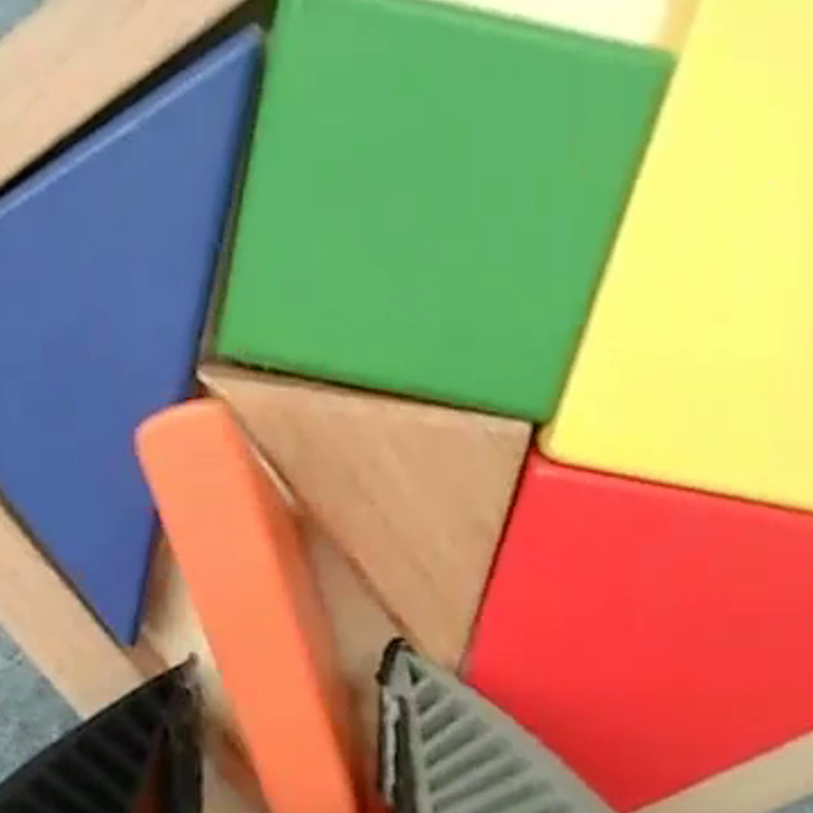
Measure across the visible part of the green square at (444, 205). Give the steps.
Physical size ≈ 3.5 cm
Edges: (250, 162), (611, 242)
Size in the image = √((611 − 250)² + (242 − 162)²) = 370 px
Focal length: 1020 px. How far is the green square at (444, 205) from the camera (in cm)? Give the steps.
Distance = focal length × physical size / size in the image = 1020 × 3.5 / 370 = 9.6 cm
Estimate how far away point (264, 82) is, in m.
0.094
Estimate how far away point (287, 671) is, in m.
0.112
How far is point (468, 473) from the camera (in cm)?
11.0
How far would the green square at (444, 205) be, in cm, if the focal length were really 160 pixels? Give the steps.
Distance = focal length × physical size / size in the image = 160 × 3.5 / 370 = 1.5 cm
